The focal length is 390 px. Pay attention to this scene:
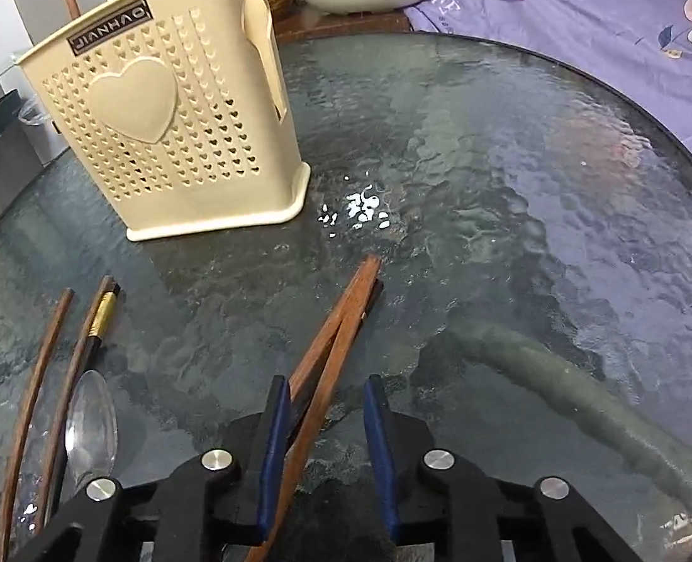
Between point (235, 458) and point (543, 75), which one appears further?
point (543, 75)

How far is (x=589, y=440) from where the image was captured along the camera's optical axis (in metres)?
0.122

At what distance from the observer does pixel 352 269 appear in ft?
0.654

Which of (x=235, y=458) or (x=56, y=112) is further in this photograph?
(x=56, y=112)

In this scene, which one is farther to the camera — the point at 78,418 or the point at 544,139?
the point at 544,139

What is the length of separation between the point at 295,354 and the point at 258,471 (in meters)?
0.097

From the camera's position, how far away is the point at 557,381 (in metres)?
0.142

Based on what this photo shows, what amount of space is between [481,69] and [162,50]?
1.128 feet

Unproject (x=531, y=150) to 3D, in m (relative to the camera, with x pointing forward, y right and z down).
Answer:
(0.248, 0.137, -0.095)

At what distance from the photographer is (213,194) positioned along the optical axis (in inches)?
8.57

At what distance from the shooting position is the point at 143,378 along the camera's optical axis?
173 millimetres

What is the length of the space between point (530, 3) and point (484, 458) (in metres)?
0.682

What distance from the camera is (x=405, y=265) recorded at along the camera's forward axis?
19.6 cm

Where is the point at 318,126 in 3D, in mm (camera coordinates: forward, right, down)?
(314, -23, -133)

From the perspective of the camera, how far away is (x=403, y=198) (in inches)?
9.07

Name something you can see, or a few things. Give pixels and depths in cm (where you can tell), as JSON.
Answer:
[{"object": "metal spoon", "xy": [91, 427], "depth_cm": 13.6}, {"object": "purple flowered cloth", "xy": [670, 38]}]

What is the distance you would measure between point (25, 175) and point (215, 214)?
0.913m

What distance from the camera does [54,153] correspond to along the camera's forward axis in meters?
0.764
